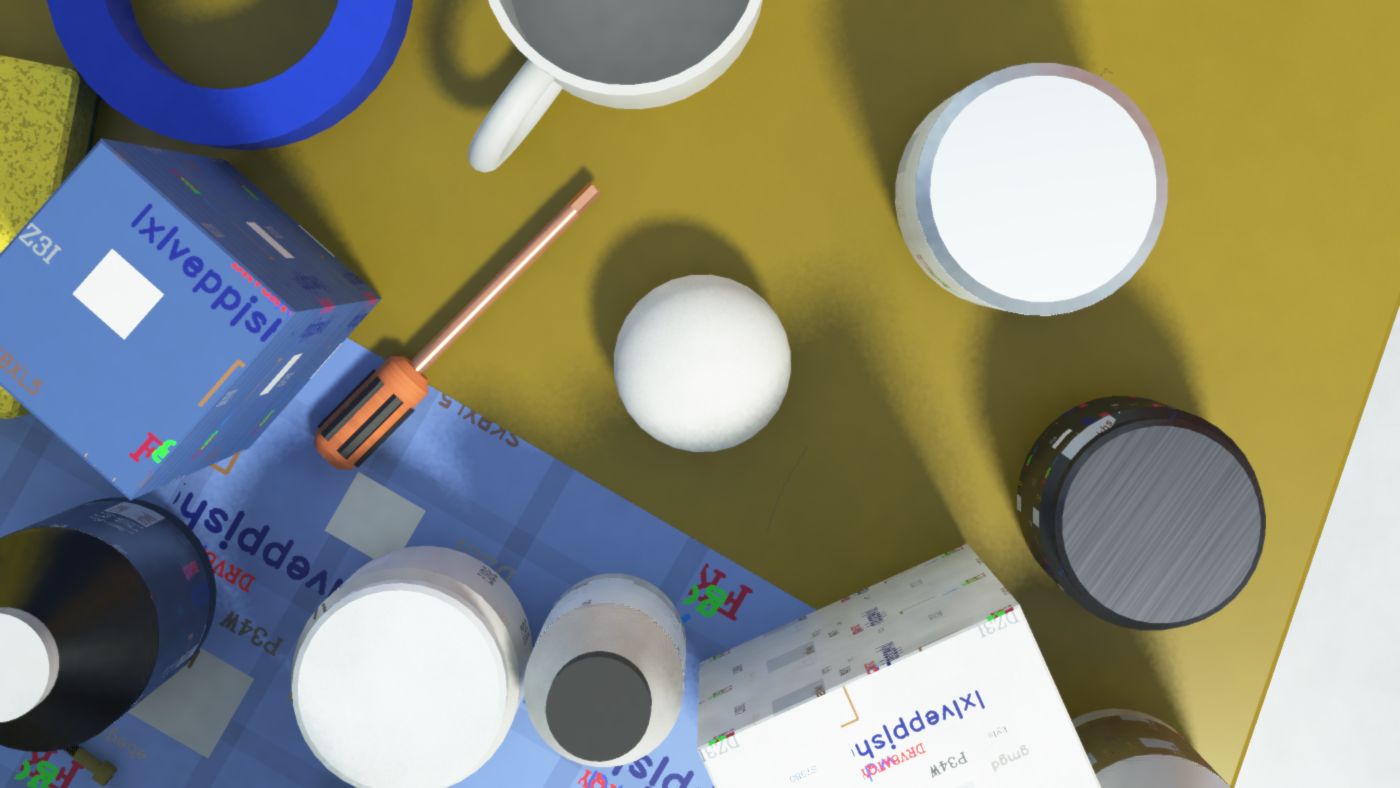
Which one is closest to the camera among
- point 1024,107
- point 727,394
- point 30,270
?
point 30,270

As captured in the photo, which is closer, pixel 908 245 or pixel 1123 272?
pixel 1123 272

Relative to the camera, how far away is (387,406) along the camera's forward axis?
0.997 meters

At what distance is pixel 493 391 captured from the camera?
1.016m

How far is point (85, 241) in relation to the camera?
80.4 cm

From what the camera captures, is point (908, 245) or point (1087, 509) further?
point (908, 245)

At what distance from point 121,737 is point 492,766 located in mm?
123

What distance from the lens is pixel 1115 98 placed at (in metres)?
0.901

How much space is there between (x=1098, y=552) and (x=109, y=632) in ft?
0.954

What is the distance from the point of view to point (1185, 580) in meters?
0.922

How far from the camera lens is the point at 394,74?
1.011 meters

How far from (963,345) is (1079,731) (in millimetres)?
131

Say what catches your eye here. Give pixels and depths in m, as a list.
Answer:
- jar (1141, 512): 0.921 m
- bolt (93, 764): 1.015 m

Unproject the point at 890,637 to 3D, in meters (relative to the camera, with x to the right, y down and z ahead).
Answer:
(0.055, 0.070, 0.888)

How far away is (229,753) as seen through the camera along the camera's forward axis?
3.350 ft

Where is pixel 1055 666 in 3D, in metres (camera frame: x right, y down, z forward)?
(0.117, 0.090, 1.019)

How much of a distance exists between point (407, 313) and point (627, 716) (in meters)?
0.196

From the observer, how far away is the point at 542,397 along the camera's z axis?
1.016 meters
